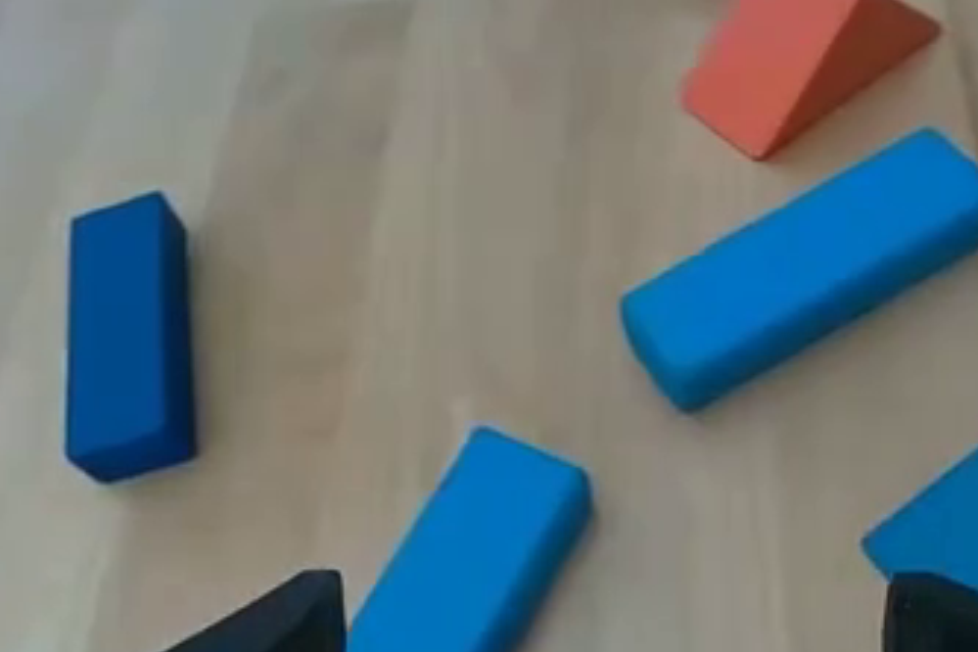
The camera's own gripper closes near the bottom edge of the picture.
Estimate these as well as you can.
Give the lateral move that would center the gripper on the red block located at (815, 33).
Answer: Right by 5.3 cm
Give the lateral move that would center the gripper on the blue block located at (891, 218).
Answer: Right by 6.2 cm
How deep is the red block located at (815, 33) relative to the fingertips, in the gripper's pointing direction?
Answer: 12.9 cm
How far must the jaws travel forward to reach the level of the blue block located at (891, 218)?
Answer: 9.7 cm
